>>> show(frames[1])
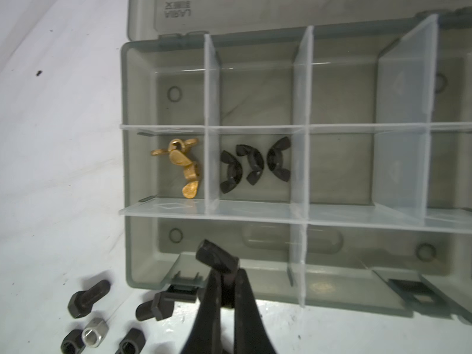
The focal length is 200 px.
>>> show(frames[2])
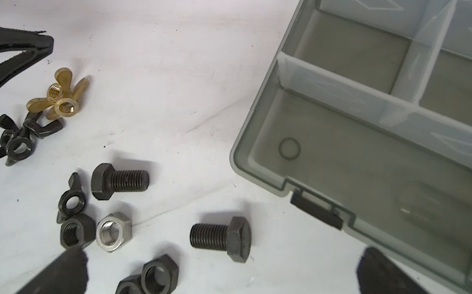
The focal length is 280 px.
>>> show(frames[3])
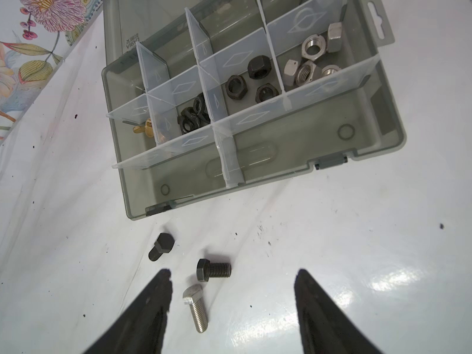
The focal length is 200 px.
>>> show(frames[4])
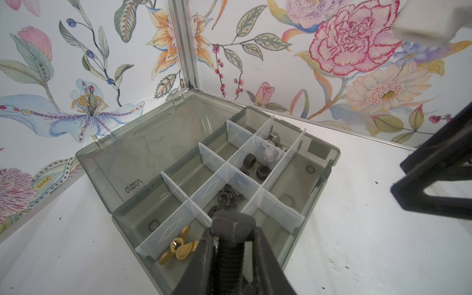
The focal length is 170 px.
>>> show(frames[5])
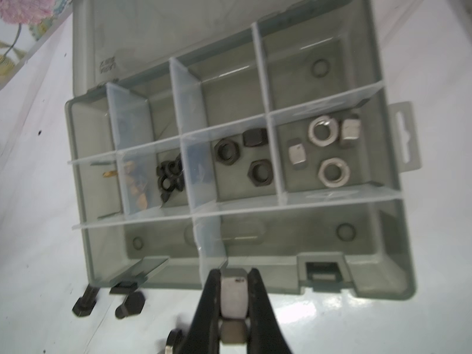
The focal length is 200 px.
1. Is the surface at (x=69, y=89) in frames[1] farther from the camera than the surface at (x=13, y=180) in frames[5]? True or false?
false
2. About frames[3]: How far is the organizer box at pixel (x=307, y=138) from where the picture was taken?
22.2 centimeters
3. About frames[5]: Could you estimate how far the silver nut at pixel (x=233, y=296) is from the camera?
8.0 centimeters
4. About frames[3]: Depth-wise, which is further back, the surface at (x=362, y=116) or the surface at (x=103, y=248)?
the surface at (x=103, y=248)
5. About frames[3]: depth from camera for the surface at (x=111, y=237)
33.2 centimeters
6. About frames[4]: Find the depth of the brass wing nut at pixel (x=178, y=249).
20.8 centimeters
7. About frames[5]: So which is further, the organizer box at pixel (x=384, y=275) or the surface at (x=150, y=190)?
the surface at (x=150, y=190)
